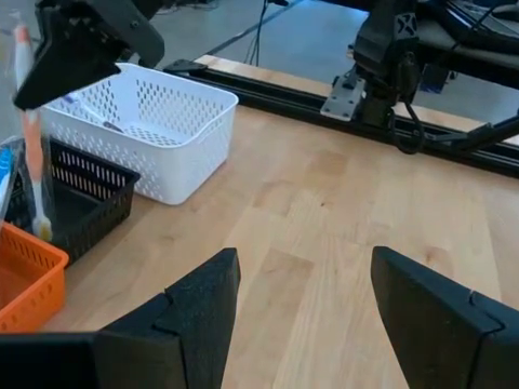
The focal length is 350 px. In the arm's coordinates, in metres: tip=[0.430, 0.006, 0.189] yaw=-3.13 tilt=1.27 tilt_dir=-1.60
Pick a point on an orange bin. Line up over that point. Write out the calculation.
Orange bin: at (22, 275)
Where the gripper would land: below the image
Gap right in the image ≈ -0.200 m
Gap up in the image ≈ 0.117 m
Image right, in the arm's axes = (cos(yaw), sin(yaw)) = (cos(-3.13), sin(-3.13)) = (-1.000, -0.012)
Image up, in the arm's axes = (-sin(yaw), cos(yaw)) = (0.012, -1.000)
Move = gap right · image right + gap up · image up = -0.200 · (-1.000, -0.012) + 0.117 · (0.012, -1.000) = (0.201, -0.115) m
New position = tip + move = (0.430, 0.006) + (0.201, -0.115) = (0.631, -0.109) m
Distance to move = √(0.201² + (-0.115)²) = 0.232 m
Already lined up (within 0.02 m)? 0.232 ≥ 0.02, so no
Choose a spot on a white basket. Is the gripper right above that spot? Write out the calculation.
White basket: at (171, 112)
Where the gripper would land: below the image
Gap right in the image ≈ -0.134 m
Gap up in the image ≈ 0.383 m
Image right, in the arm's axes = (cos(yaw), sin(yaw)) = (cos(-3.13), sin(-3.13)) = (-1.000, -0.012)
Image up, in the arm's axes = (-sin(yaw), cos(yaw)) = (0.012, -1.000)
Move = gap right · image right + gap up · image up = -0.134 · (-1.000, -0.012) + 0.383 · (0.012, -1.000) = (0.139, -0.381) m
New position = tip + move = (0.430, 0.006) + (0.139, -0.381) = (0.569, -0.375) m
Distance to move = √(0.139² + (-0.381)²) = 0.406 m
Lined up (within 0.02 m)? 0.406 ≥ 0.02, so no
